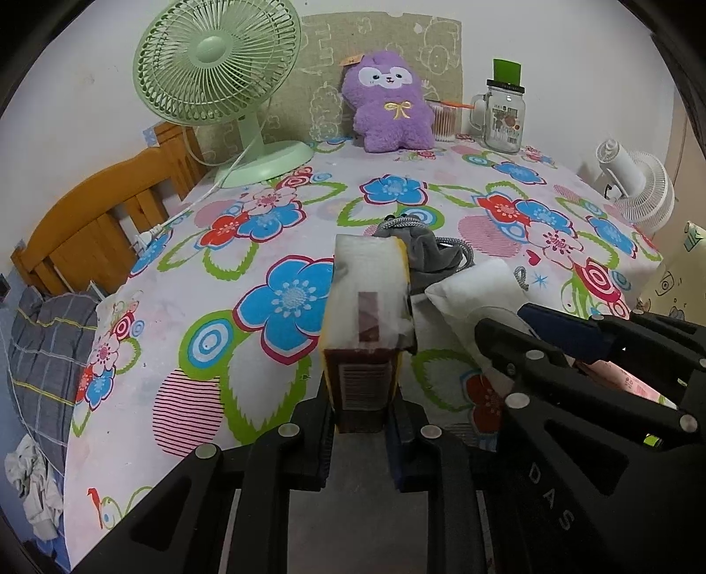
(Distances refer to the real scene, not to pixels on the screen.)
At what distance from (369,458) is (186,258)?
0.250 m

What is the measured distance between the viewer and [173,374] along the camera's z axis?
0.492ft

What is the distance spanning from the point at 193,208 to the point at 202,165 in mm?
217

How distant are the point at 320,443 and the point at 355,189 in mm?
281

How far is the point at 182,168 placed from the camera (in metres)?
0.413

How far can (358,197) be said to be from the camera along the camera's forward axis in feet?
0.906

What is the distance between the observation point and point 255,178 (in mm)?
347

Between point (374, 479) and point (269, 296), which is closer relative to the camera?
point (374, 479)

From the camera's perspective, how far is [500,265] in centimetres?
14.6

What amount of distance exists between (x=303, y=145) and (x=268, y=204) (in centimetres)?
19.3

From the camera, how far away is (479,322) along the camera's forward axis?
0.122 metres

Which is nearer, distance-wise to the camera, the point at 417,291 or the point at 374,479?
the point at 374,479

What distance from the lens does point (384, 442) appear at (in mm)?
119

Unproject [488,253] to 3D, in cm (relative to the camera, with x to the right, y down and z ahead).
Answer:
(10.8, -4.5, 20.1)

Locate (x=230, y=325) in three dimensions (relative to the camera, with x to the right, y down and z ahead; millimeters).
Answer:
(-87, 11, 174)

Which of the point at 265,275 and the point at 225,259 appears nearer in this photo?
the point at 265,275

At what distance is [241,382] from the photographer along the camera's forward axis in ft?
0.477

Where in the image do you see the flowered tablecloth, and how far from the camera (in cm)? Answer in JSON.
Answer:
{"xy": [220, 274], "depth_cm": 21.3}
